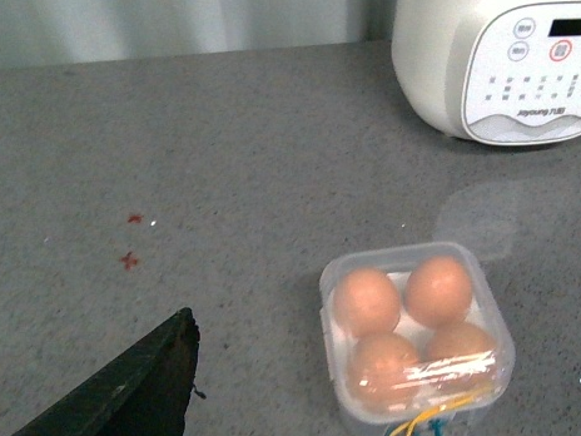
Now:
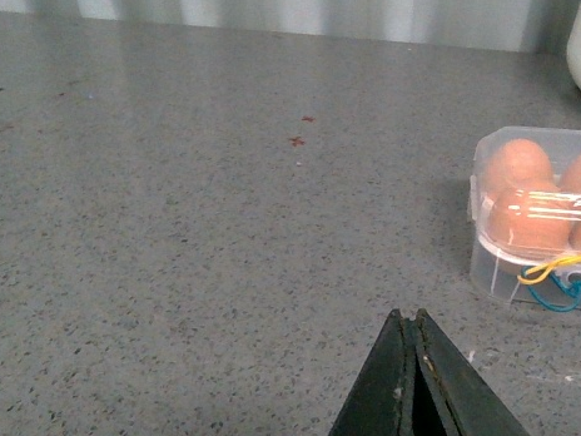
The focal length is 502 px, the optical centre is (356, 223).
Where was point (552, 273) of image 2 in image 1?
[414, 430]
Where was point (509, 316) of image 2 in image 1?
out of view
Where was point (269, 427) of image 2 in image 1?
out of view
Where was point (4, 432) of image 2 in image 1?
out of view
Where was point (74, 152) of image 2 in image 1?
out of view
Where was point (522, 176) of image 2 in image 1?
[370, 327]
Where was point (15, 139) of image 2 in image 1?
out of view
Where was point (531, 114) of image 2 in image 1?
[369, 146]
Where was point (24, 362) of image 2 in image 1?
out of view
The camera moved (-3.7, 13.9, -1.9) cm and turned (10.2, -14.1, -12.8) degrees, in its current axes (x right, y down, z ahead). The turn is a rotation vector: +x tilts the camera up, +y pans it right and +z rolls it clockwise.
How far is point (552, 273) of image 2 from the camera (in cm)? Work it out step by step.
Match in image 1: (414, 430)
Lens distortion: small
With the camera's turn undone = (414, 430) rotated by (-10.2, 14.1, 12.8) degrees = (490, 583)
Disparity in y = 583 - 273 = 310 px
Pixels from centre = 583 - 223 = 360 px
Depth = (focal length * move down - pixels from centre * move ahead) / disparity = (502 * 13.9 - 360 * (-1.9)) / 310 = (6977.8 - (-684)) / 310 = 7661.8 / 310 = 24.7 cm
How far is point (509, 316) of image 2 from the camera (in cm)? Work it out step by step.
Match in image 1: out of view, so can't triangulate
Depth ≈ 26.8 cm
